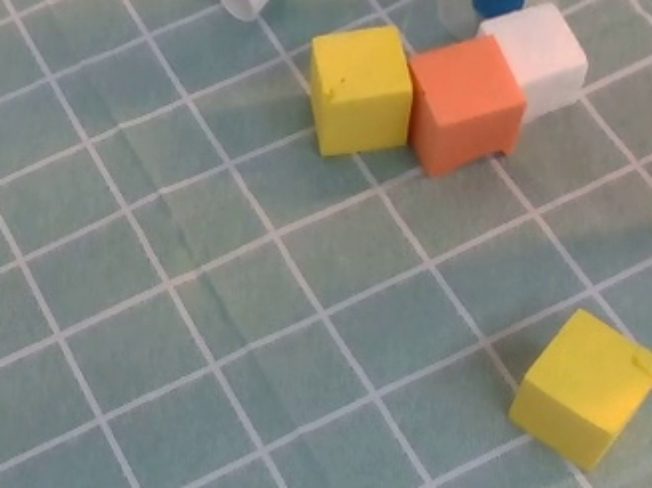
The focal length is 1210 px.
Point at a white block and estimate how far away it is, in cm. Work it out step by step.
Position in the image: (541, 46)
Endpoints: (515, 13), (565, 104)
Apparent size = sqrt((565 - 515)^2 + (104 - 13)^2) = 104 px
Physical size: about 4.2 cm
Distance = focal length * physical size / apparent size = 1210 * 4.2 / 104 = 48.9 cm
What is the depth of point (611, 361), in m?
0.419
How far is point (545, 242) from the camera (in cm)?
48.2
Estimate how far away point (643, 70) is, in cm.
51.7
